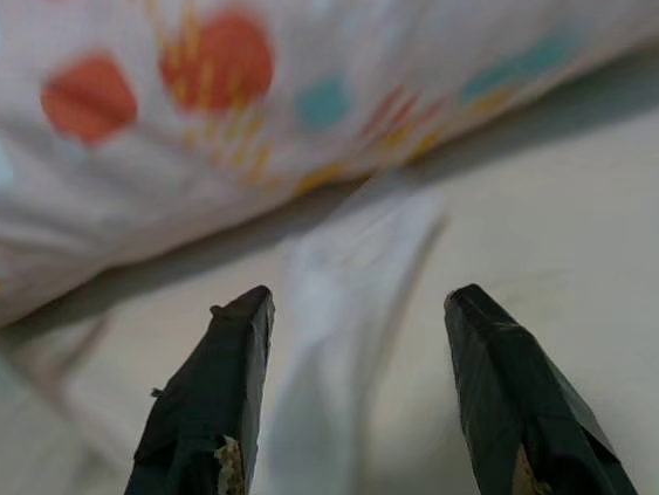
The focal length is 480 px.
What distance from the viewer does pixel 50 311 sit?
231 millimetres

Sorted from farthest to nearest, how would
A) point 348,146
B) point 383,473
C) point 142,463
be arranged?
point 348,146
point 383,473
point 142,463

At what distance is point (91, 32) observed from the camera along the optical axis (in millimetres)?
142

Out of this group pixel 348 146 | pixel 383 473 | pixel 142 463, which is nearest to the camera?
pixel 142 463

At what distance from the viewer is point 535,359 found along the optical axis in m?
0.08

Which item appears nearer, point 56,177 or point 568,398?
point 568,398

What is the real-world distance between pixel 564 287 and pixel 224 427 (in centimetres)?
12.6

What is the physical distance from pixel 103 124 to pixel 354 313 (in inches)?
4.14

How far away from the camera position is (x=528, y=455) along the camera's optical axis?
0.220 feet

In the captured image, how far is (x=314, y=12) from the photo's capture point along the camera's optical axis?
14.0cm

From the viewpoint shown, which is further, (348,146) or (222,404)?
(348,146)

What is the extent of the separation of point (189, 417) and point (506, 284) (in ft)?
0.40

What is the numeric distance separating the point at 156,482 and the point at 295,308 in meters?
0.11

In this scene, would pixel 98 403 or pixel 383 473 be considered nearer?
pixel 383 473

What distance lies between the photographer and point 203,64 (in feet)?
0.48

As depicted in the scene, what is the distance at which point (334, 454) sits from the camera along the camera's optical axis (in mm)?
141

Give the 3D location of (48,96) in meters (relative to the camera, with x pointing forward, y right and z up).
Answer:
(0.149, -0.090, 0.048)

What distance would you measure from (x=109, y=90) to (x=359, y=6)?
82 mm

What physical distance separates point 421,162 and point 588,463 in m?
0.16

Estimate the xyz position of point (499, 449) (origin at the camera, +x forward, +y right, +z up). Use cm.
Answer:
(7.5, 2.6, -3.1)

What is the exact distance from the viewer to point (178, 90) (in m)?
0.15

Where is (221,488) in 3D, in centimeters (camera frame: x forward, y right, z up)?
(6.6, -1.5, -3.4)

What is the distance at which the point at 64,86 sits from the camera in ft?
0.48
